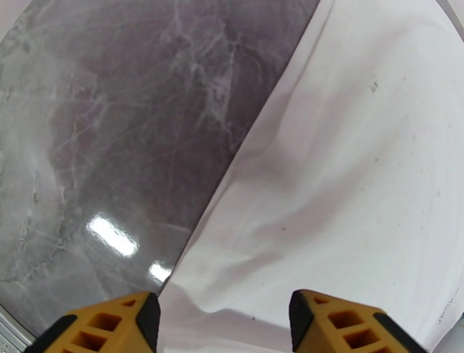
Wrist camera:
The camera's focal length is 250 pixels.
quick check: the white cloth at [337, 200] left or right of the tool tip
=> Going by the photo, right.
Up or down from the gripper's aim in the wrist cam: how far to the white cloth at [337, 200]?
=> A correction of 5 mm up.
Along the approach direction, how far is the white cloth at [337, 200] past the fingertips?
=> 68 mm in the pointing direction.
